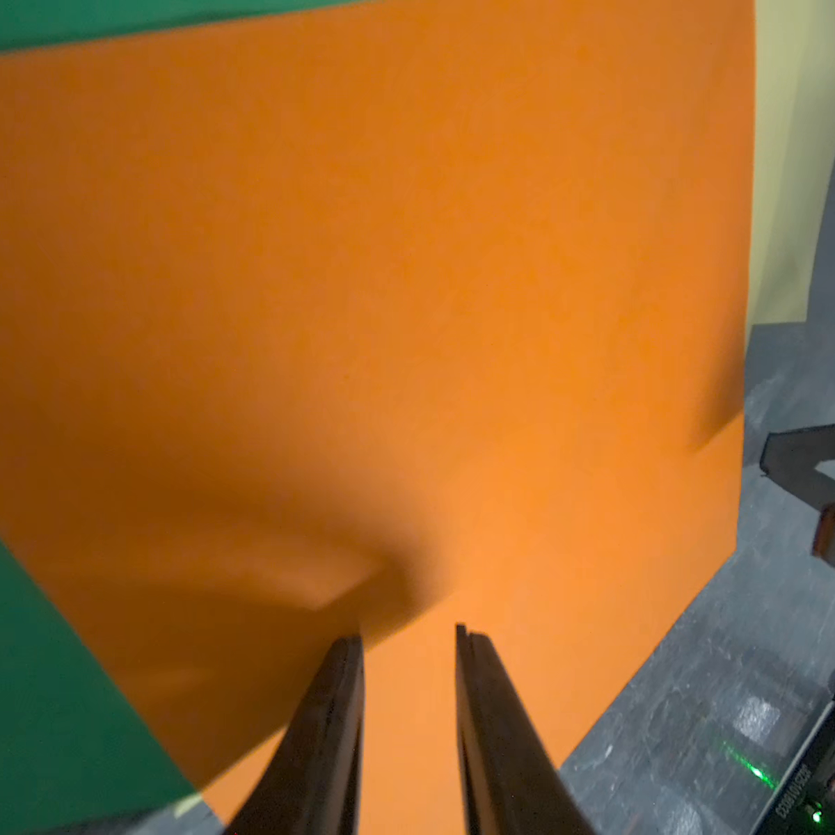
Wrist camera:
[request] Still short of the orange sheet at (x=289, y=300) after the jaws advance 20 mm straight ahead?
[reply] No
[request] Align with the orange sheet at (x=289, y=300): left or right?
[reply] Left
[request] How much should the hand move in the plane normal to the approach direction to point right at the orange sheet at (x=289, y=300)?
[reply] Left: 17 mm, then up: 69 mm
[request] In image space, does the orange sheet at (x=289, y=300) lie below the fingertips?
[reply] No
